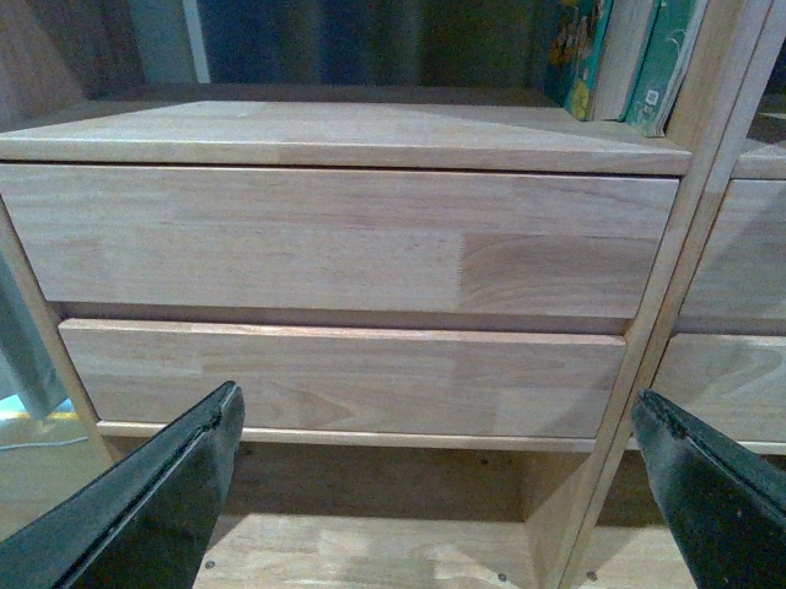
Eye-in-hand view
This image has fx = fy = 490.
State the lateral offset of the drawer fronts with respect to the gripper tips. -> left 4.7 centimetres
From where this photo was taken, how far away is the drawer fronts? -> approx. 41.3 centimetres
